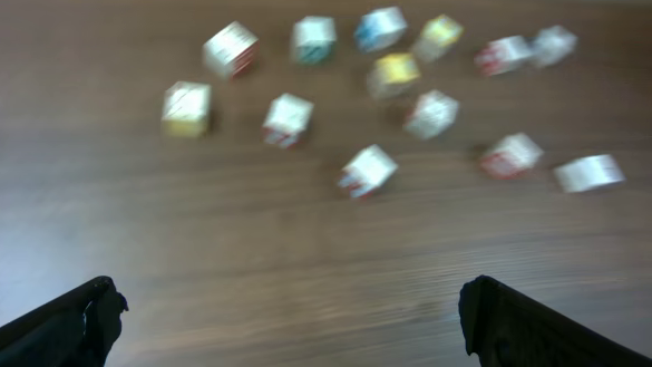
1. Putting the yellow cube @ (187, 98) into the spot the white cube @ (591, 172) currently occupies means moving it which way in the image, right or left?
right
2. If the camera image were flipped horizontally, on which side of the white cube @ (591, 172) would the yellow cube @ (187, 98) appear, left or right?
right
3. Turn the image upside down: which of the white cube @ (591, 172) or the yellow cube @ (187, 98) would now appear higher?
the white cube
